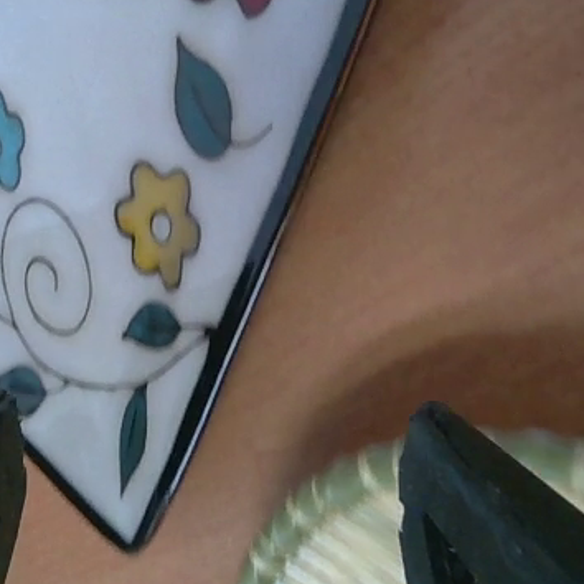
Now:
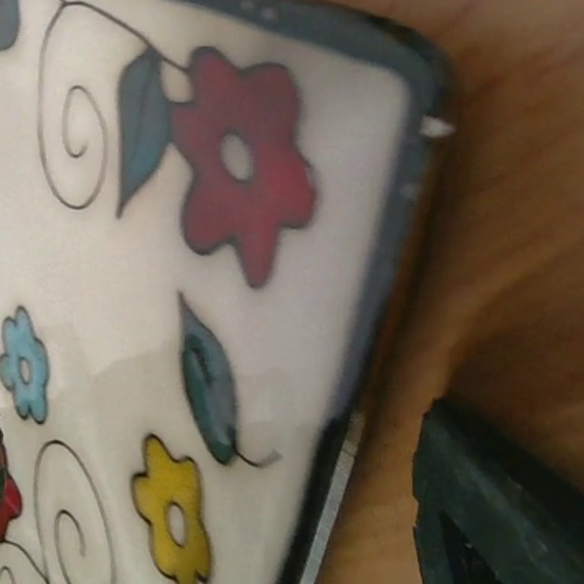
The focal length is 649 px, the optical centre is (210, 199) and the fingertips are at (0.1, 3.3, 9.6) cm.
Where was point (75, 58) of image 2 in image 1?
out of view
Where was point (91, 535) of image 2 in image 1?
[67, 269]
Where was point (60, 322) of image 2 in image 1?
[41, 93]
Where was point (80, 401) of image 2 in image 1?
[60, 158]
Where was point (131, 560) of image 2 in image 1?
[110, 274]
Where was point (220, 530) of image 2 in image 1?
[208, 209]
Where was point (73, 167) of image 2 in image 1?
out of view
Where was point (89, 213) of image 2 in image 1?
out of view
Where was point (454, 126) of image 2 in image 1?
out of view
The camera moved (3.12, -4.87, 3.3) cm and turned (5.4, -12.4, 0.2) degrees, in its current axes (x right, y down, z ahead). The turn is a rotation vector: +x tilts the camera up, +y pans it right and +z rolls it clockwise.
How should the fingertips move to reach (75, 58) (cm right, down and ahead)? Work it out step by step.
Match in image 1: out of view, so can't triangulate
Depth ≈ 14.3 cm
Right of the camera = (x - centre x) · depth / focal length = (75 - 210) · 14.3 / 649 = -3.0 cm
Down from the camera = (y - centre y) · depth / focal length = (58 - 199) · 14.3 / 649 = -3.1 cm
From the fingertips = (right, down, depth) - fingertips = (-3.0, -3.1, 14.3) - (0.1, 3.3, 9.6) = (-3.1, -6.4, 4.7) cm
Between the fingers? no
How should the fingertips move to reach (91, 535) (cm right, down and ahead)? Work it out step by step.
Match in image 1: (67, 269)
Lens distortion: small
Without the rotation = (67, 269) rotated by (-5.4, 12.4, -0.2) degrees = (209, 330)
Disparity in y = 330 - 535 = -205 px
Pixels from centre = 330 - 199 = 131 px
Depth = (focal length · move down - pixels from centre · move ahead) / disparity = (649 · (-4.87) - 131 · 3.3) / (-205) = (-3160.63 - 432.3) / (-205) = -3592.93 / (-205) = 17.5 cm
Right of the camera = (x - centre x) · depth / focal length = (91 - 210) · 17.5 / 649 = -3.2 cm
Down from the camera = (y - centre y) · depth / focal length = (535 - 199) · 17.5 / 649 = 9.1 cm
From the fingertips = (right, down, depth) - fingertips = (-3.2, 9.1, 17.5) - (0.1, 3.3, 9.6) = (-3.3, 5.8, 7.9) cm
Between the fingers? no
